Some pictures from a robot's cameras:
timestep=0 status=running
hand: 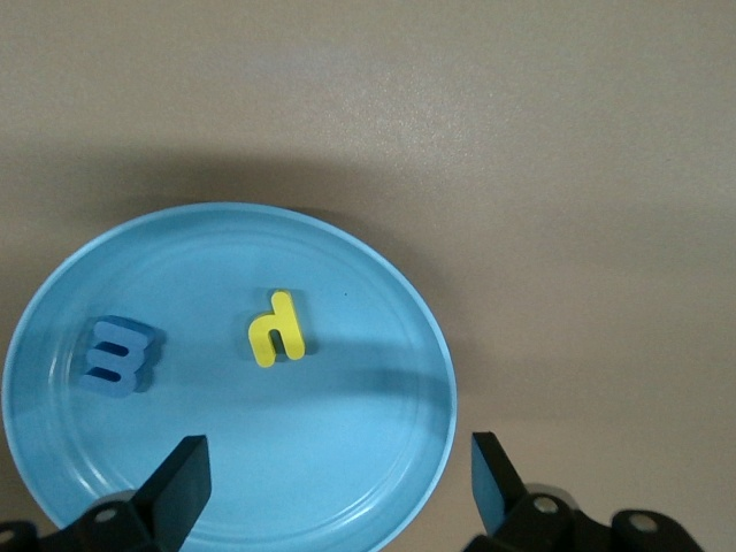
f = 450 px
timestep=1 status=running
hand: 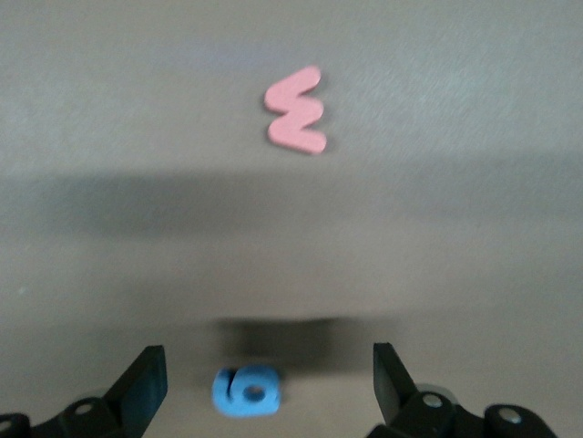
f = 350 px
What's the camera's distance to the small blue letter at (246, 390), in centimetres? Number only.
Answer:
17.6
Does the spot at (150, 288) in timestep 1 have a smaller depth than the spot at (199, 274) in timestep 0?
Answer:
yes
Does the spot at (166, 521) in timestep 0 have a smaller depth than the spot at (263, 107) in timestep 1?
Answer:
yes
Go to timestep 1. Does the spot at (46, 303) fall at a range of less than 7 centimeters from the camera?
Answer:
no
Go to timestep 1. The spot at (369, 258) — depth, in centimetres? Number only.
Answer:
17.1
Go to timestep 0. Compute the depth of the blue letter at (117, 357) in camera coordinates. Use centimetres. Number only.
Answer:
19.9
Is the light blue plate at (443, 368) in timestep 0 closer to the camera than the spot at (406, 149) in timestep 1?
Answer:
no
